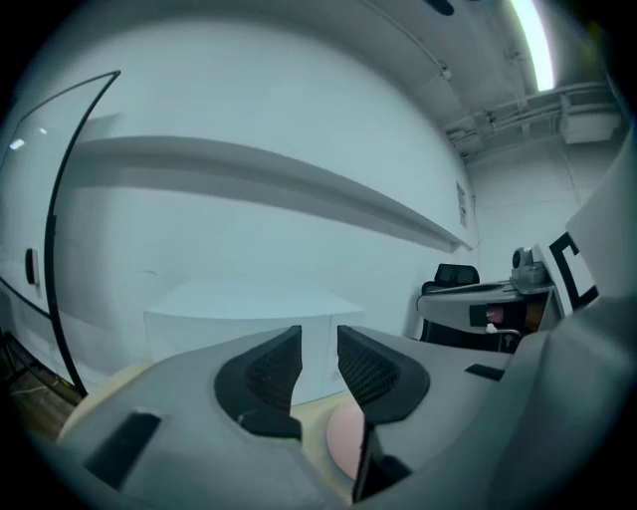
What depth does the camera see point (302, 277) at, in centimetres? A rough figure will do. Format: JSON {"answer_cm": 71}
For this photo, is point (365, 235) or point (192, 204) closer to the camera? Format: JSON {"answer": "point (192, 204)"}
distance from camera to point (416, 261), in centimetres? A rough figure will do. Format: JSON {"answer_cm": 114}
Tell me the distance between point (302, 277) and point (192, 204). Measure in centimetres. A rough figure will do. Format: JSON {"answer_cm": 58}
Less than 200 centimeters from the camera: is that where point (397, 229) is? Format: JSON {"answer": true}
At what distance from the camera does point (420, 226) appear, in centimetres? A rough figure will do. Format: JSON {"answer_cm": 117}
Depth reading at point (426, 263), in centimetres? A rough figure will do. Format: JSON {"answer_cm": 122}
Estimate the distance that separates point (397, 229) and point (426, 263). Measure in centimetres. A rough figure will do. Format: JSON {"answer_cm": 54}
